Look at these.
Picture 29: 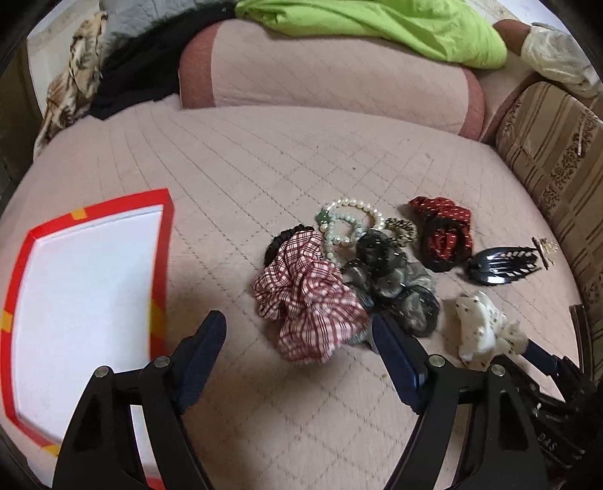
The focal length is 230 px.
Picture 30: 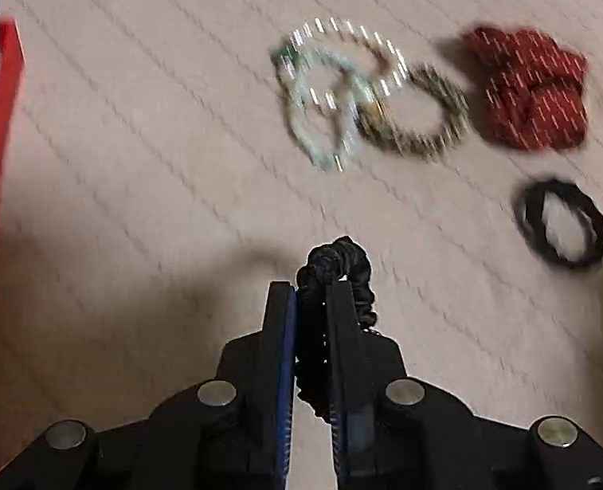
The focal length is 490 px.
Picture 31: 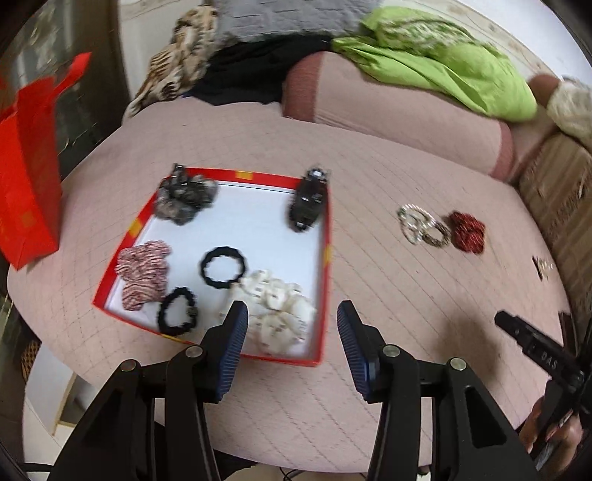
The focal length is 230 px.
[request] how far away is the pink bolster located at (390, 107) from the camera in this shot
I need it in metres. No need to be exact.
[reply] That's 0.53 metres.
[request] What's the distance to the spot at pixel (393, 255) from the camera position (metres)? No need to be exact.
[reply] That's 0.31 metres.
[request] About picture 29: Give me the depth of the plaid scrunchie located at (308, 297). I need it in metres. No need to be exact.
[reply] 0.13 metres from the camera.
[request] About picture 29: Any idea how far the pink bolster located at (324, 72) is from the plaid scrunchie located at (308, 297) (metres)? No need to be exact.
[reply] Best guess: 0.46 metres.
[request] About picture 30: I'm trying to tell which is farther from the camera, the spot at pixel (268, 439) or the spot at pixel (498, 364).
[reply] My answer is the spot at pixel (498, 364).
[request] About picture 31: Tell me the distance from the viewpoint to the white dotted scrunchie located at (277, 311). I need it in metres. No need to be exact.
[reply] It's roughly 0.21 metres from the lens.
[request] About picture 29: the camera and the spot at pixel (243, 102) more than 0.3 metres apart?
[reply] yes
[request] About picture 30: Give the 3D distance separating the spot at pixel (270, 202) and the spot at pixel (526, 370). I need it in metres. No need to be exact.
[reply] I'd say 0.14 metres.
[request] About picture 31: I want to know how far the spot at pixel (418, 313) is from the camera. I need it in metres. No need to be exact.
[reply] Approximately 0.25 metres.
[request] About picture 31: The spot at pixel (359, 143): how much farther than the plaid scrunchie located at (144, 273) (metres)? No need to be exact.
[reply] The spot at pixel (359, 143) is farther by 0.30 metres.
